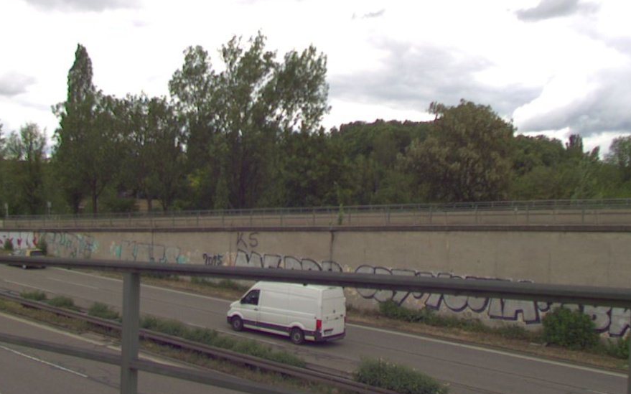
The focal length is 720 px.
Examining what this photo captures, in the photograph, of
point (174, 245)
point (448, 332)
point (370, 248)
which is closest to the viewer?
point (448, 332)

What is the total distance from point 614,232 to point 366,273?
12860 millimetres

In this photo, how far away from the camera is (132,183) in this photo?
62.1m

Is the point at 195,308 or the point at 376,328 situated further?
the point at 195,308

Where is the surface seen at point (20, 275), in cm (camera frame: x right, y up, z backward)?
(-2127, -553, -4990)

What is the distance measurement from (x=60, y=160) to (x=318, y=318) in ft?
155

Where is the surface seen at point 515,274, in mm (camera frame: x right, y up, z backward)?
(9338, -3551, -34877)

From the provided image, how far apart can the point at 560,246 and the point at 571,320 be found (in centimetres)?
326

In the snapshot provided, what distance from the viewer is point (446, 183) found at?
47.8 metres

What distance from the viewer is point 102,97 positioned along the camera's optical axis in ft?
233

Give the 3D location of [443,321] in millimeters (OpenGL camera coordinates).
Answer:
(6319, -6033, -36546)

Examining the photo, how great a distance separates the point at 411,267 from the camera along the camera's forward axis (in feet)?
125

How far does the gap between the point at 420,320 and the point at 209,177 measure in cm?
4024

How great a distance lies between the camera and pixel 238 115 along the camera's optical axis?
61.4 m

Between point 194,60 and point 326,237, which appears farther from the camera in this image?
point 194,60

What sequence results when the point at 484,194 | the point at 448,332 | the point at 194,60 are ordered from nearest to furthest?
the point at 448,332, the point at 484,194, the point at 194,60

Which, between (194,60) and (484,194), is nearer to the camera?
(484,194)

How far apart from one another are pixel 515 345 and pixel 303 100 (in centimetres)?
3822

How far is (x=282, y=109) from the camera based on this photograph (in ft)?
234

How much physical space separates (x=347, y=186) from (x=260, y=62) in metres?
15.2

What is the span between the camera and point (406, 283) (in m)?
38.3

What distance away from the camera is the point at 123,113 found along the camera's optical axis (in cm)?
6293

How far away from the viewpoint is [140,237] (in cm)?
5186
